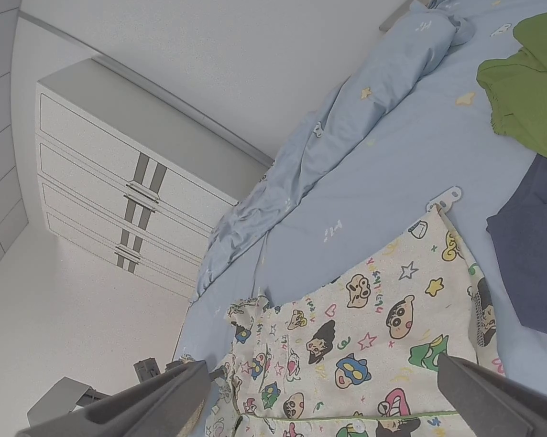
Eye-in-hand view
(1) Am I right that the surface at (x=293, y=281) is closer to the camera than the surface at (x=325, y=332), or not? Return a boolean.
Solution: False
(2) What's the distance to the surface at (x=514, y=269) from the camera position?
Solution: Approximately 5.7 inches.
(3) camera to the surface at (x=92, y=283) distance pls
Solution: Approximately 91.8 inches.
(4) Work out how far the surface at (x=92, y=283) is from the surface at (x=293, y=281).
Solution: Approximately 108.4 inches.
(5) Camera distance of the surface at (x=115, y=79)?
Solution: Approximately 58.7 inches.
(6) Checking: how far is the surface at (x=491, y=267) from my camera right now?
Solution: Approximately 6.9 inches.
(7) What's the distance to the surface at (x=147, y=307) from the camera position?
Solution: Approximately 97.3 inches.
